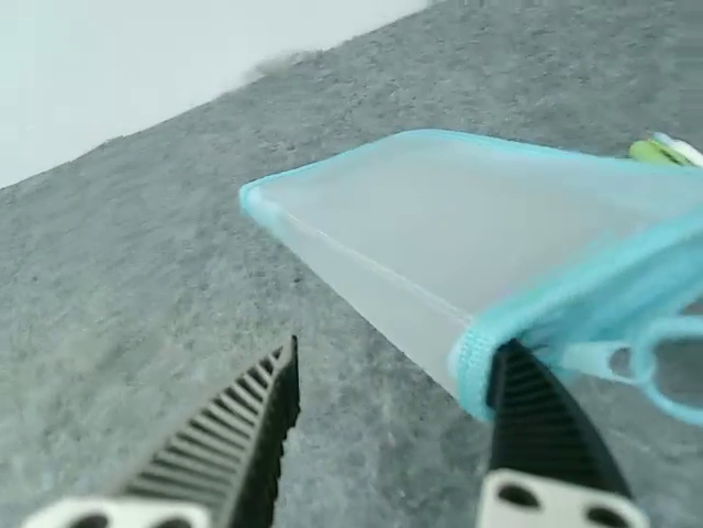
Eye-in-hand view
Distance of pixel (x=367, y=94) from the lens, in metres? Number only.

0.38

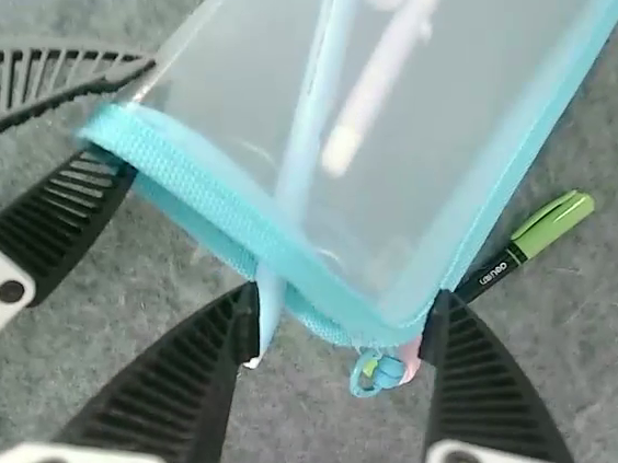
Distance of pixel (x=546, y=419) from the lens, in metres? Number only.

0.09

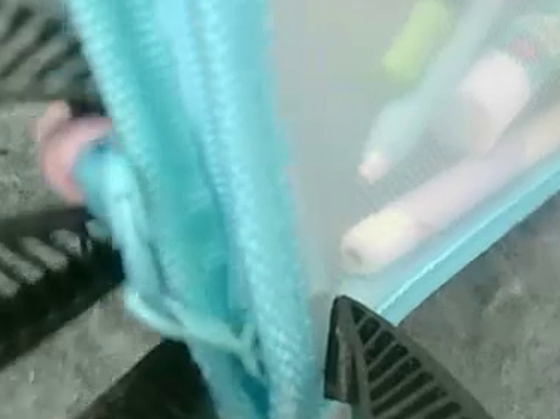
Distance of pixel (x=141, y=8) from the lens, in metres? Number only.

0.08

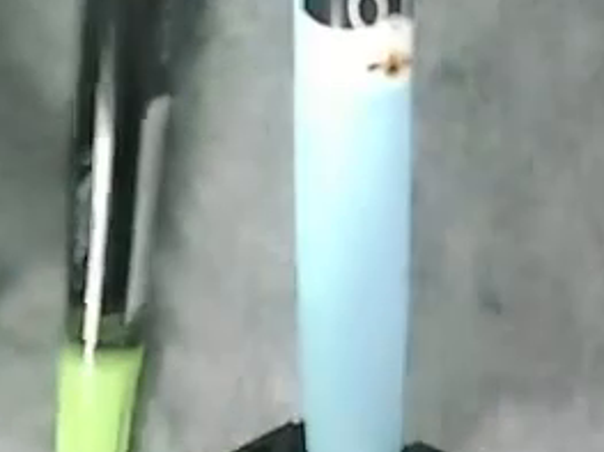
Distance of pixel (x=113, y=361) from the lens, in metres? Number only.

0.14

